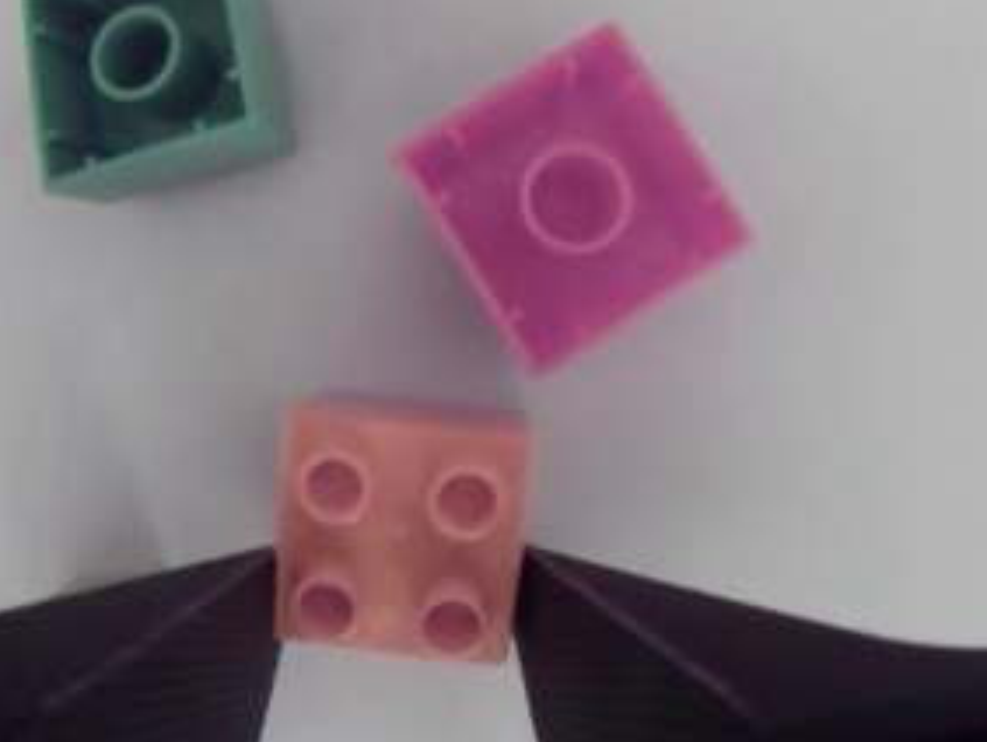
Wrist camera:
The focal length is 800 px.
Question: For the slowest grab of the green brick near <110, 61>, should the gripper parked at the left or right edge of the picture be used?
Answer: Right

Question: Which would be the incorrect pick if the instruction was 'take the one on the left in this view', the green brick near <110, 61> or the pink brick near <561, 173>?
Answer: The pink brick

